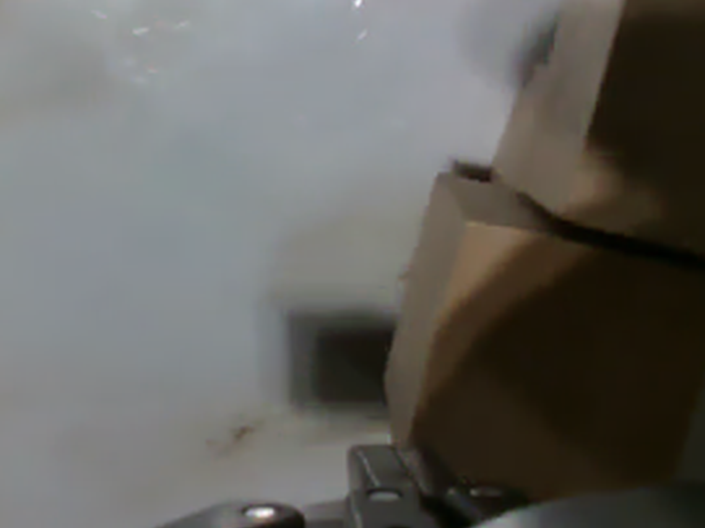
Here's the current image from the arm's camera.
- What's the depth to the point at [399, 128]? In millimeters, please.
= 312
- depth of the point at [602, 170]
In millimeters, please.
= 212
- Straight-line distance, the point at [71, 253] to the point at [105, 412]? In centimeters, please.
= 4.8
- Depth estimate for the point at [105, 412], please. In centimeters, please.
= 33.5
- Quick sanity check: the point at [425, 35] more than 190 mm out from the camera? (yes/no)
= Yes.
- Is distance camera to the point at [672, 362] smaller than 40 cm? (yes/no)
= Yes.
